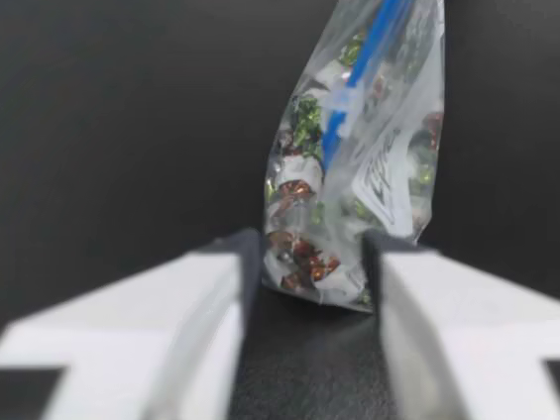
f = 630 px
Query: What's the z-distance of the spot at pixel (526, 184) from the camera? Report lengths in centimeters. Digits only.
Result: 31.6
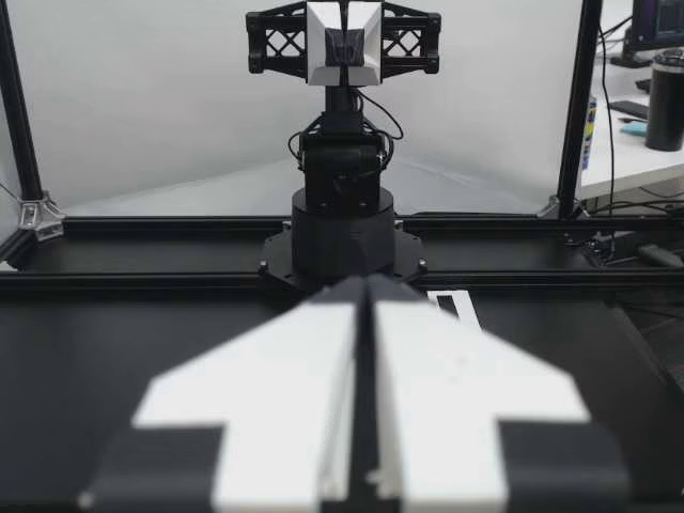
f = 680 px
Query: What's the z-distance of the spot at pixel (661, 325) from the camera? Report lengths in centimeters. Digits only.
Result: 185.1
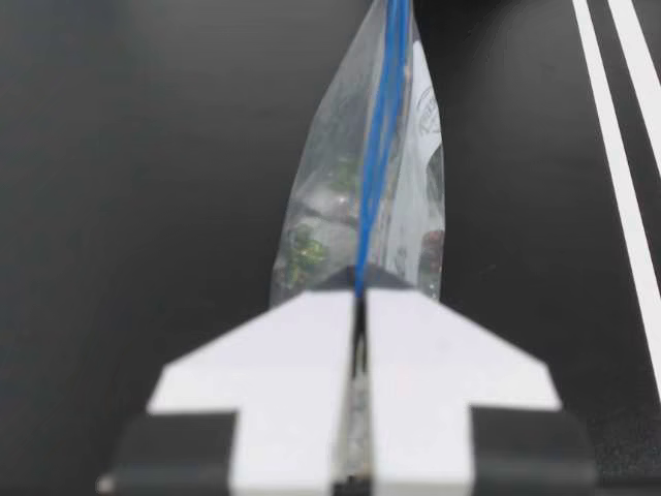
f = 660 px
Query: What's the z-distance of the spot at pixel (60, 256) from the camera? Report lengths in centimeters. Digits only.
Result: 31.3
